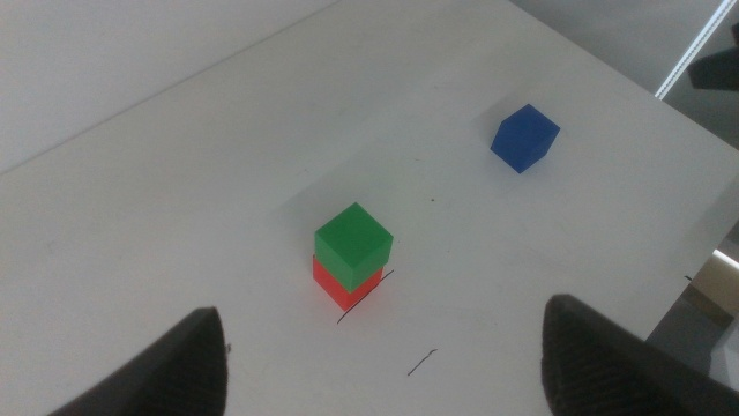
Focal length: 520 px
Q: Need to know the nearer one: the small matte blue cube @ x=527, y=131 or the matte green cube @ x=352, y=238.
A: The matte green cube
